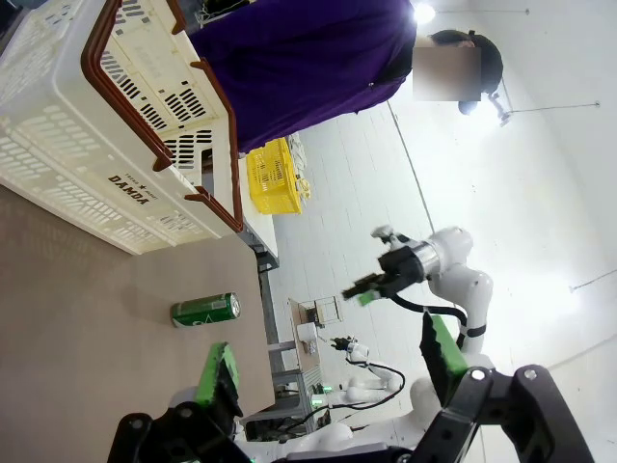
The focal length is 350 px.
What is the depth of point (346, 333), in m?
4.180
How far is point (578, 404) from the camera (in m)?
3.096
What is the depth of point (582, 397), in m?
3.099
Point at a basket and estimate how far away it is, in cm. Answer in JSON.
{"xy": [87, 163], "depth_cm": 30.6}
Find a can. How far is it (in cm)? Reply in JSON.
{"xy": [204, 310], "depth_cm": 62.8}
